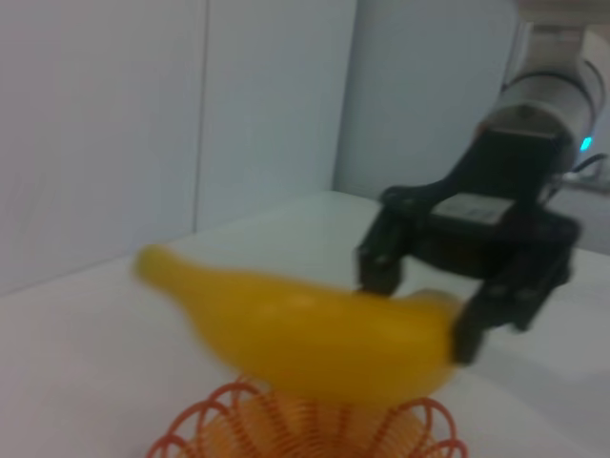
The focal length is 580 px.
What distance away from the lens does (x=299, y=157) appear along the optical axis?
907 mm

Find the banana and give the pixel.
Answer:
[305,334]

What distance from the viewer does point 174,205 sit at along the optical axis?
26.04 inches

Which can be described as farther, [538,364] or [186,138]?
[186,138]

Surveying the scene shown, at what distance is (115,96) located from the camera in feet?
1.793

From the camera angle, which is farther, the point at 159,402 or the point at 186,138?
the point at 186,138

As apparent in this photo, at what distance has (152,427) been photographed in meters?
0.352

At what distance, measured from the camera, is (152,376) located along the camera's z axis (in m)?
0.405

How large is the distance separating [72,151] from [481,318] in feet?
1.278

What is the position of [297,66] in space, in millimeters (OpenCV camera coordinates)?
(-1, -237, 835)

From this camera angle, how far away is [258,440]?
0.337 m

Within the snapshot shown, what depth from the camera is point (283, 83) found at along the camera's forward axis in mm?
811

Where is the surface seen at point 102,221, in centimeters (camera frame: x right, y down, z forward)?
(-19.1, -1.0, 57.0)

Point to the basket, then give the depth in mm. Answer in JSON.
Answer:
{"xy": [305, 430], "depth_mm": 351}

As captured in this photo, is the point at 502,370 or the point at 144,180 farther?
the point at 144,180

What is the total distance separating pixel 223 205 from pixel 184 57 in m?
0.200

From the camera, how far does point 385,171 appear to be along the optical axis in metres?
1.009

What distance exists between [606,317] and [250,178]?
1.490ft

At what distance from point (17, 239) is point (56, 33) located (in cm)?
17.2
